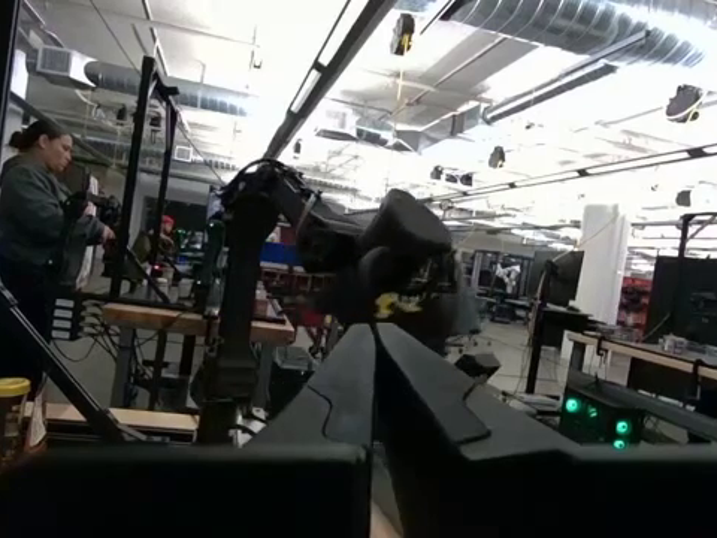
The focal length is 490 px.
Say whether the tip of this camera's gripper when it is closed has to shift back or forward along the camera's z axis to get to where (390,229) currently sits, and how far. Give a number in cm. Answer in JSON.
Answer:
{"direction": "forward", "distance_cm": 28.7}

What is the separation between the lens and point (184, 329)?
198.6 cm

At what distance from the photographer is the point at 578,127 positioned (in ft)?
16.642

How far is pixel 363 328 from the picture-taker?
0.101m

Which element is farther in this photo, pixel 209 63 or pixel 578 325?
pixel 209 63

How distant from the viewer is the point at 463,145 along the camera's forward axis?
223.46 inches

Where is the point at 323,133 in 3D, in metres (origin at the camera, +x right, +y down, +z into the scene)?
(-0.412, -1.556, 5.519)

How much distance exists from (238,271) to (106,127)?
5.234 m

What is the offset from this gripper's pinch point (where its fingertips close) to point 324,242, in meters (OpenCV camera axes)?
(-0.034, -0.043, 0.351)

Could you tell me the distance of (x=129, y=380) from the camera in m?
2.069

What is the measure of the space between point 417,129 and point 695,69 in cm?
283.6

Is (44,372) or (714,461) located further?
(44,372)

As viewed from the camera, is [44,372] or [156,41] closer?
[44,372]

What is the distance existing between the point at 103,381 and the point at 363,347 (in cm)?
242.1

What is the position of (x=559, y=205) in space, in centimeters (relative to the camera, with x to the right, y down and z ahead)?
(222.6, -70.8, 555.1)

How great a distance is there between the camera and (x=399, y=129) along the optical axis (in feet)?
18.535

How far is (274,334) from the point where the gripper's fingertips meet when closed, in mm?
1837

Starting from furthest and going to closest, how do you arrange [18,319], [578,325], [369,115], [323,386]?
[369,115]
[578,325]
[18,319]
[323,386]

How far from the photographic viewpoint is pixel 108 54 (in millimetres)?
4602

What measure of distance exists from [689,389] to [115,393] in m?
3.222

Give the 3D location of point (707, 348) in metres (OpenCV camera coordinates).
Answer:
(2.197, 0.506, 3.218)

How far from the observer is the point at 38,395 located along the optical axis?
0.624 meters

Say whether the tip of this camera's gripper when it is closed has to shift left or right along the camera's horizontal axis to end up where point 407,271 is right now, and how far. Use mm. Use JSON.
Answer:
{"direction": "right", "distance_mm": 38}

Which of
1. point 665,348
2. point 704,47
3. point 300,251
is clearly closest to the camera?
point 300,251

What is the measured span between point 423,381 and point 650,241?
5.585 metres

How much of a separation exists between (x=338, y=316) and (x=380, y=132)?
5.403 meters

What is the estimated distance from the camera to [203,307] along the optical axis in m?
2.099
